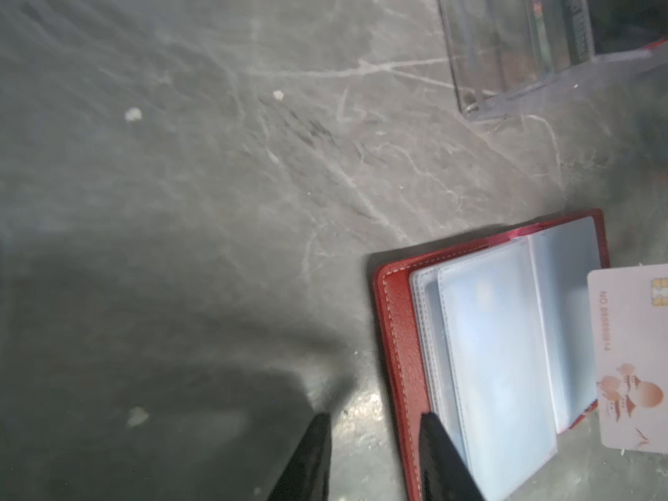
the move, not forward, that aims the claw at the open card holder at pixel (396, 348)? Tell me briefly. Jog 7 mm right and 6 mm up.
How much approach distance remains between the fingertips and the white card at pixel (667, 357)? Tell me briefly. That'd be 41 mm.
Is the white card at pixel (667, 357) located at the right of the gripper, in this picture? yes
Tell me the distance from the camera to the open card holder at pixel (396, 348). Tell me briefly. Estimated at 116 mm.
